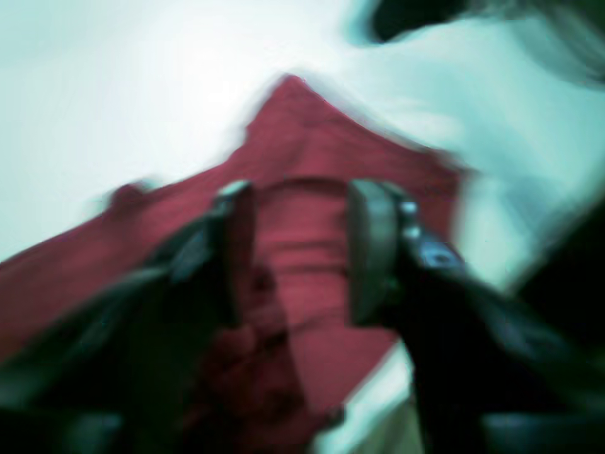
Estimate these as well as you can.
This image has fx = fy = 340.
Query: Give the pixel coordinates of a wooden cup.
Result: I can't see the wooden cup here.
